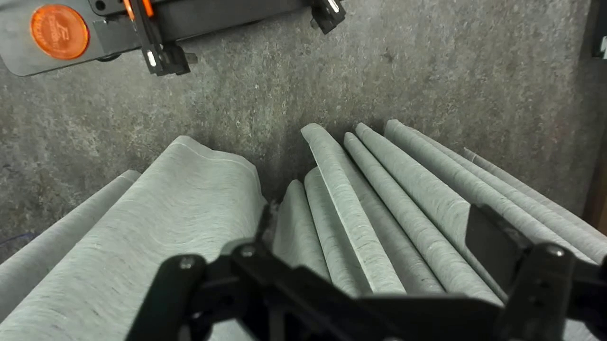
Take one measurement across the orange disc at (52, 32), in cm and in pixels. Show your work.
True size ≈ 7.3 cm
Edge pixels: (31, 32), (89, 32)
Apparent size = 89 − 31 = 58 px
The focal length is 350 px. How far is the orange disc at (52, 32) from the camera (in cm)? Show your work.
Depth = focal length × true size / apparent size = 350 × 7.3 / 58 = 44.1 cm
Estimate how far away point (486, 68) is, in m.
1.492
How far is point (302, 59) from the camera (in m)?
1.405
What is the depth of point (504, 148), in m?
1.621
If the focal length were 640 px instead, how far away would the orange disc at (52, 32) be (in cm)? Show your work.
Depth = focal length × true size / apparent size = 640 × 7.3 / 58 = 80.6 cm
